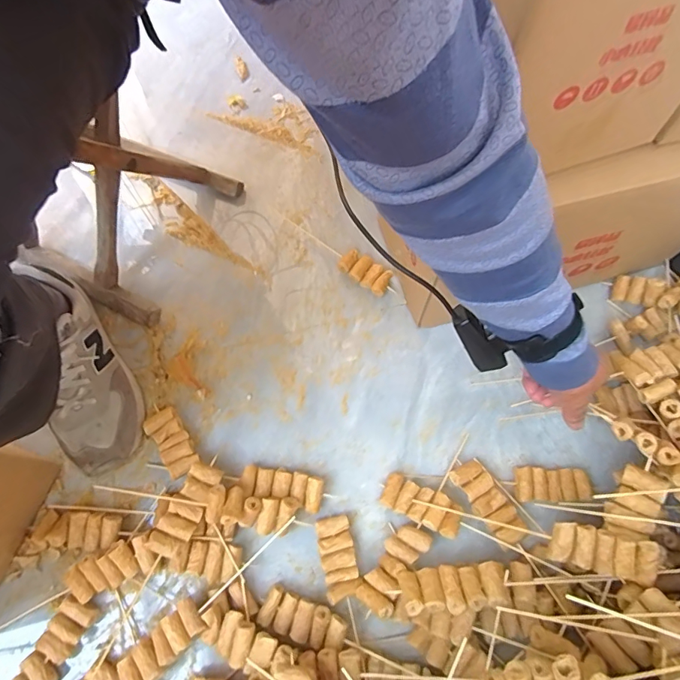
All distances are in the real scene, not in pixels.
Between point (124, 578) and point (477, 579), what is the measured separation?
0.369 meters

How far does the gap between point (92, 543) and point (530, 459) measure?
0.511m

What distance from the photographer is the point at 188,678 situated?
45.4 cm

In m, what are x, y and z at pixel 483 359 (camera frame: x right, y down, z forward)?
(0.141, 0.019, 0.442)

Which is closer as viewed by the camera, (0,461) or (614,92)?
(614,92)

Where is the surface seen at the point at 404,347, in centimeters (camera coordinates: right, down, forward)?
(8.7, 1.0, 60.2)

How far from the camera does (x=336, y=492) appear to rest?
527 millimetres

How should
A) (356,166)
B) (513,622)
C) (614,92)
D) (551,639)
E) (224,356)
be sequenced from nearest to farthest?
(356,166)
(614,92)
(551,639)
(513,622)
(224,356)

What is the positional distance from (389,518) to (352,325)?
0.250m

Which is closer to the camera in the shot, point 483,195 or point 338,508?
point 483,195

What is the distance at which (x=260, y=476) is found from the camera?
1.710ft

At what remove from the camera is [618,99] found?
0.347m

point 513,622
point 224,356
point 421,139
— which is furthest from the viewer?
point 224,356

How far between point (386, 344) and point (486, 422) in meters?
0.162

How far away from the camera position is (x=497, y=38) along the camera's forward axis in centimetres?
21.8

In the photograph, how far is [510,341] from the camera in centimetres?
40.2

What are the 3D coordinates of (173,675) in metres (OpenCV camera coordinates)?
(-0.170, 0.341, 0.455)

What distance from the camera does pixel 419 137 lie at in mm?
201

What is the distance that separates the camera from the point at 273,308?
0.628 m

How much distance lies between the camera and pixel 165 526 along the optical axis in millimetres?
475

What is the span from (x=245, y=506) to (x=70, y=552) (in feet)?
0.695

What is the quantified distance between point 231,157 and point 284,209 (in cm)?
14.8
